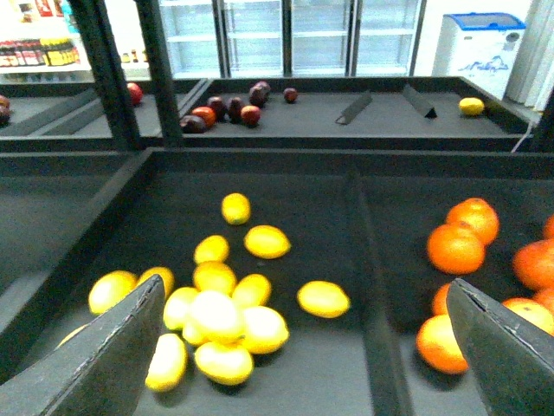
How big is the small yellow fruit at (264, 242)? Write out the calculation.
Actual size ≈ 9.1 cm
Edge pixels: (244, 242), (289, 242)
Size in the image = 289 - 244 = 45 px
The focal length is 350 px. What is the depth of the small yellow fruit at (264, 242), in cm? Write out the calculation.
Distance from the camera = focal length * actual size / size in the image = 350 * 9.1 / 45 = 70.8 cm
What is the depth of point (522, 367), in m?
0.07
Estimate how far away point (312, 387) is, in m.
0.47
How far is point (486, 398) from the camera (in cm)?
8.5
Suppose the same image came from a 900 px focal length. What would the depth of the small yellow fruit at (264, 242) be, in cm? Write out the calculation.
Distance from the camera = focal length * actual size / size in the image = 900 * 9.1 / 45 = 182.0 cm
